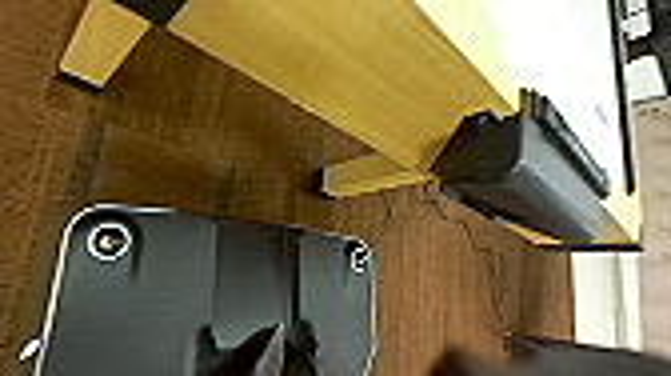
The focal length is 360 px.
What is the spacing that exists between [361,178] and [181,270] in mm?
556

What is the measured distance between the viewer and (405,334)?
137.1 cm

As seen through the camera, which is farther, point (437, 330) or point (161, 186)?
point (437, 330)

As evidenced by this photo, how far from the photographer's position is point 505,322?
6.204 feet

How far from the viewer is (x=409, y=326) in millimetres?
1396

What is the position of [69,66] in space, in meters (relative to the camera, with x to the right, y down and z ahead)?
(-0.506, -0.234, 0.691)

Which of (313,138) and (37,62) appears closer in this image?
(37,62)

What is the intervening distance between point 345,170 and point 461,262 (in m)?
0.934

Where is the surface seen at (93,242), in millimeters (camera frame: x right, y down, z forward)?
(-348, 77, 522)

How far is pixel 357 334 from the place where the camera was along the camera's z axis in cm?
83.6

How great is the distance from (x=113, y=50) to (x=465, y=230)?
5.212ft

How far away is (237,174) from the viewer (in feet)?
3.267

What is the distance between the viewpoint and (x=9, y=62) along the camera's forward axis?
706 millimetres

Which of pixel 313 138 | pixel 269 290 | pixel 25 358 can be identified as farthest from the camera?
pixel 313 138

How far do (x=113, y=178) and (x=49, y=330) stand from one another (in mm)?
404

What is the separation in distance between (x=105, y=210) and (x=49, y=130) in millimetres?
336

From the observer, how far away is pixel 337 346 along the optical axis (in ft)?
2.599

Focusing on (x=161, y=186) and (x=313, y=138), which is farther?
(x=313, y=138)

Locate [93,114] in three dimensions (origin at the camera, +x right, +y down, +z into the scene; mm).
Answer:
(-525, -162, 788)

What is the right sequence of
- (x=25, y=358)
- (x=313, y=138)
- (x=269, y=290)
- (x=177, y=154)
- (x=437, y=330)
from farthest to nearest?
(x=437, y=330) > (x=313, y=138) > (x=177, y=154) > (x=269, y=290) > (x=25, y=358)

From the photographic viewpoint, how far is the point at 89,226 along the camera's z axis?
52.5 centimetres

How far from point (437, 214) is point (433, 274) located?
10.51 inches

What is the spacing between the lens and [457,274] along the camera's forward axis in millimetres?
1672
